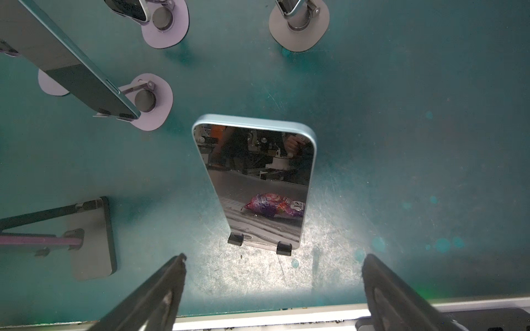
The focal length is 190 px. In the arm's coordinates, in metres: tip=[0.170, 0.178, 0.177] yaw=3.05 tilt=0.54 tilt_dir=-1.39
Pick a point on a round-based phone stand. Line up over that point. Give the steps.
Round-based phone stand: at (164, 31)
Spot straight below the gripper: (285, 226)
Offset right in the image ≈ -0.207 m
Offset up in the image ≈ 0.258 m
Image right, in the arm's axes = (cos(yaw), sin(yaw)) = (cos(3.05), sin(3.05)) = (-0.996, 0.091)
Image up, in the arm's axes = (-sin(yaw), cos(yaw)) = (-0.091, -0.996)
Move = offset right × image right + offset up × image up = -0.207 × (-0.996, 0.091) + 0.258 × (-0.091, -0.996) = (0.183, -0.276) m
Target = tip + move = (0.170, 0.178) + (0.183, -0.276) = (0.353, -0.098) m
Distance to move = √(0.183² + (-0.276)²) = 0.331 m
Lined up before moving (within 0.02 m)? 0.331 ≥ 0.02, so no
